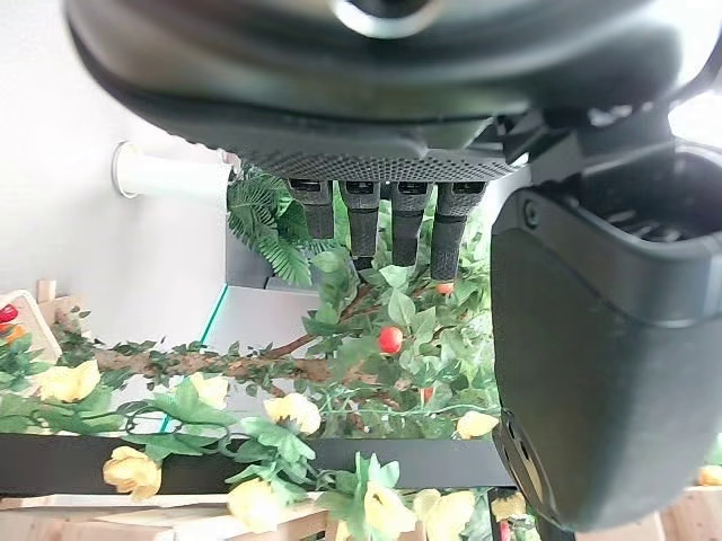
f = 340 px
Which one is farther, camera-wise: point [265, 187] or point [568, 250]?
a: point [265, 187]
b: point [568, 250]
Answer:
a
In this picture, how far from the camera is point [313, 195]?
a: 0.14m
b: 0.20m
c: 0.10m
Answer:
a
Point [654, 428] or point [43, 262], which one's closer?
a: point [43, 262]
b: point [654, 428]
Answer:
b
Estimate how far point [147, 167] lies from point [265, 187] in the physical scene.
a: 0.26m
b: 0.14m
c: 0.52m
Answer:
c
